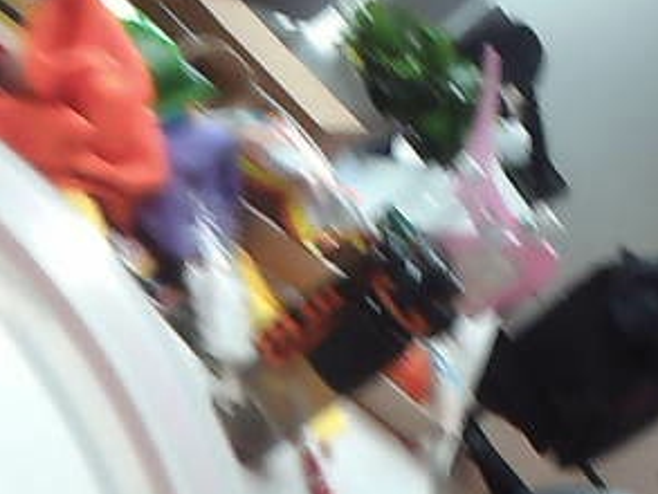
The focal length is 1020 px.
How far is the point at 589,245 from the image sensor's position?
436.5 cm

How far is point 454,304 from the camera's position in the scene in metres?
0.761

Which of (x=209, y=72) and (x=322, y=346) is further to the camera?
(x=209, y=72)

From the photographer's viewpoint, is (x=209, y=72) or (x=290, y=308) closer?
(x=290, y=308)

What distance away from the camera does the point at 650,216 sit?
4297 mm

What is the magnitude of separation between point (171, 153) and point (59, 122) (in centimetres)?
14.0

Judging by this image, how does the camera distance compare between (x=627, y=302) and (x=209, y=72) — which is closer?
(x=209, y=72)

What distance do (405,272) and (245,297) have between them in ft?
0.644

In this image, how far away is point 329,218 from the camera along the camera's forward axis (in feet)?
3.152

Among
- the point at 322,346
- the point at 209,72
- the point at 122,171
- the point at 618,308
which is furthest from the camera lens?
the point at 618,308

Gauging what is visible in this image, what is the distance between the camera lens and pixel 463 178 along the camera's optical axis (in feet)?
4.803

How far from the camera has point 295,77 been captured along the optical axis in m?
1.305

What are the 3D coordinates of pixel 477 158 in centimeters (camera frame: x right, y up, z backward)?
(21.5, 12.8, -149.1)

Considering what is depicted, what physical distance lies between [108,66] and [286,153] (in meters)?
0.207

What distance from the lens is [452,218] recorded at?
4.708ft

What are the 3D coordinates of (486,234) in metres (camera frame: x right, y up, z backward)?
(0.220, 0.017, -1.423)

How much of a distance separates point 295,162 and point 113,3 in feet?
0.675

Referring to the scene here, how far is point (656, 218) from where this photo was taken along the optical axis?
429.7cm

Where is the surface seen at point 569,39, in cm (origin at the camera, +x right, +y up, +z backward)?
(96.6, 82.9, -416.7)

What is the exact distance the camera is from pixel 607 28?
414.1 cm

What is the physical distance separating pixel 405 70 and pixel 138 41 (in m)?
0.689

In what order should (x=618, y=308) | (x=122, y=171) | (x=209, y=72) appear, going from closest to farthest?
(x=122, y=171)
(x=209, y=72)
(x=618, y=308)

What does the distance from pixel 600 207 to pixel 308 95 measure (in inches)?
128.35
